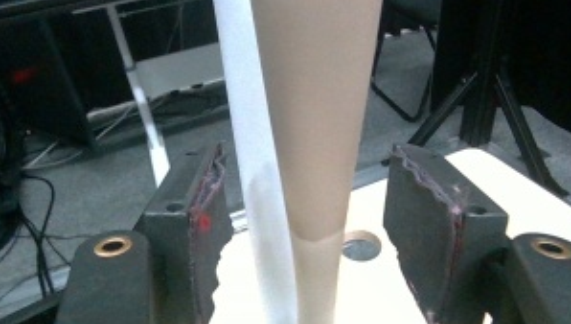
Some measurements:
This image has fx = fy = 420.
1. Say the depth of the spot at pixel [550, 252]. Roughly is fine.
About 0.07 m.
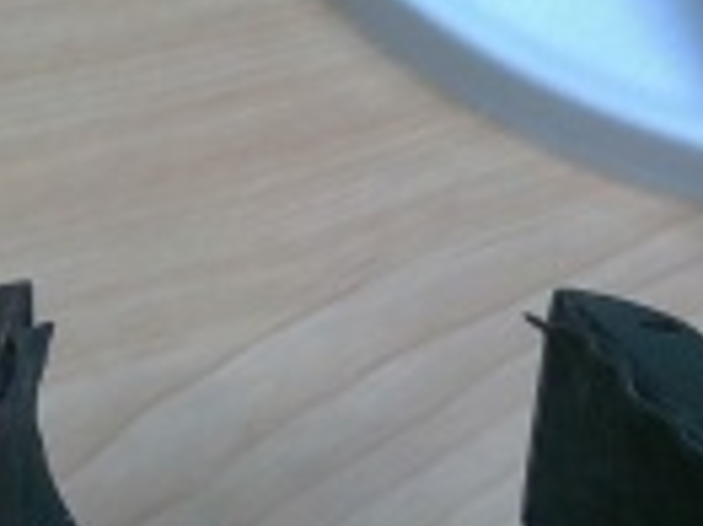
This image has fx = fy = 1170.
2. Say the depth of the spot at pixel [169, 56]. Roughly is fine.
About 0.21 m.
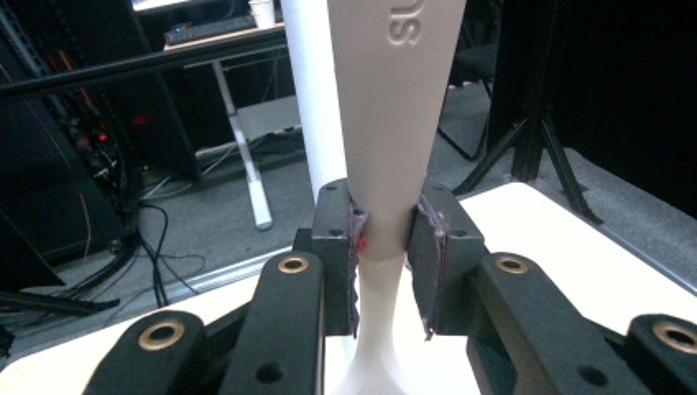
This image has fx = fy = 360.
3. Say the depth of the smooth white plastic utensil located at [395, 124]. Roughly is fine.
About 0.07 m.
